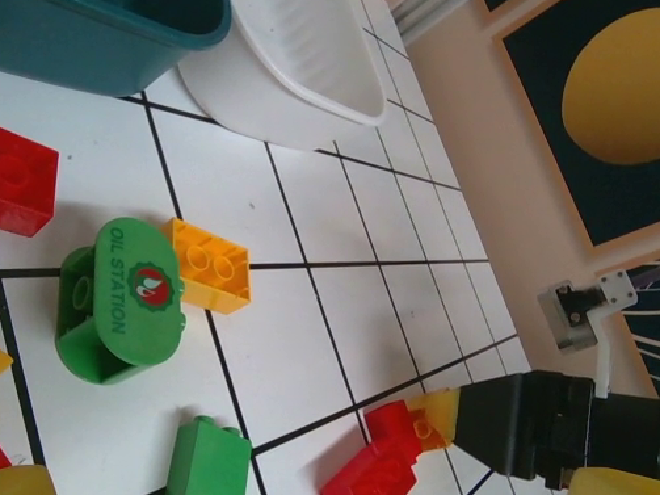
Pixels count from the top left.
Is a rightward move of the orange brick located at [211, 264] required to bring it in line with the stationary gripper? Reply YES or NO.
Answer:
YES
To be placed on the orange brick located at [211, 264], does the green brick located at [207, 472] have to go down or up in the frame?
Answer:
up
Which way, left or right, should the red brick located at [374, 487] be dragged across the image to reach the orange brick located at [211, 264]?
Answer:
left
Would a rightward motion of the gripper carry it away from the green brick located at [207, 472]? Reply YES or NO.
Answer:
YES
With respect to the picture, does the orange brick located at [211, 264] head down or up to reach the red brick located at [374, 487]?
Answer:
down
